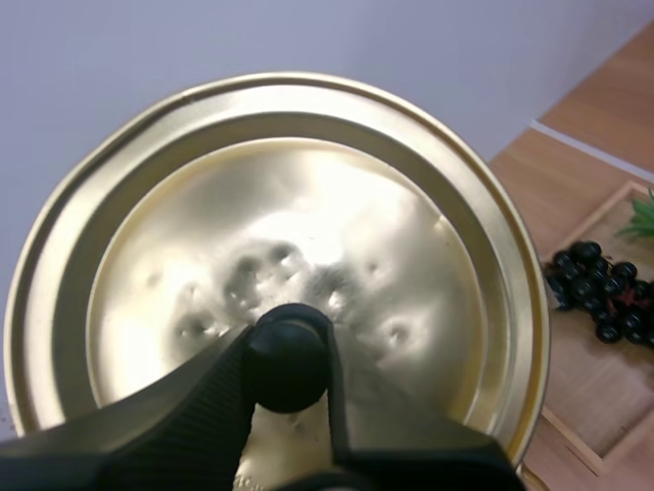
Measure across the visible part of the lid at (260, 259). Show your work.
Actual size ≈ 17.4 cm
Edge pixels: (26, 244), (539, 277)
Size in the image = sqrt((539 - 26)^2 + (277 - 244)^2) = 514 px
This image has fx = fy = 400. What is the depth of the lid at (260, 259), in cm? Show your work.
Distance = focal length * actual size / size in the image = 400 * 17.4 / 514 = 13.5 cm
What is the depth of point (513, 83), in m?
0.469
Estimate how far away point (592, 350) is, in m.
0.378
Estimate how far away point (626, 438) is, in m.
0.325
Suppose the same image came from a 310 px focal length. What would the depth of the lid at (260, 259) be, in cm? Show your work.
Distance = focal length * actual size / size in the image = 310 * 17.4 / 514 = 10.5 cm
